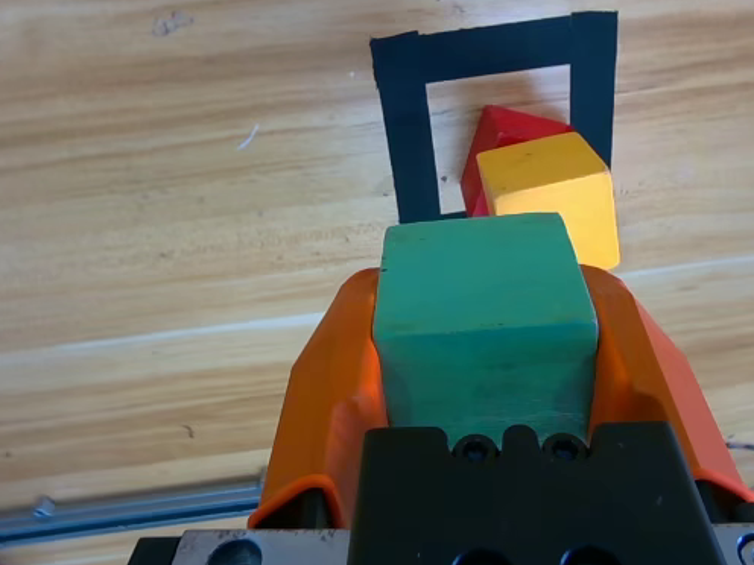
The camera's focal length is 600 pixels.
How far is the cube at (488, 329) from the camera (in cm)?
11.3
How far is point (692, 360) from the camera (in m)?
0.345
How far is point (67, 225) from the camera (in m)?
0.273
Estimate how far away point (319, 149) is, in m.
0.265
